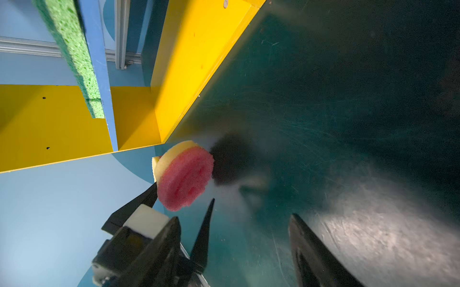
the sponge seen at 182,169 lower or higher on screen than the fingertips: higher
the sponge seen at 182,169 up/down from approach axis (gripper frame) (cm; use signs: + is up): -6
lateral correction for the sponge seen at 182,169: left
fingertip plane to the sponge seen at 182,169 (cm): 11
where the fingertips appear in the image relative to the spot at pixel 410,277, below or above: above
